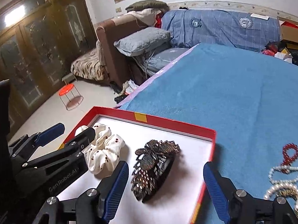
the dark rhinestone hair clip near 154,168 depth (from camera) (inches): 7
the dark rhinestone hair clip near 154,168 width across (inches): 2
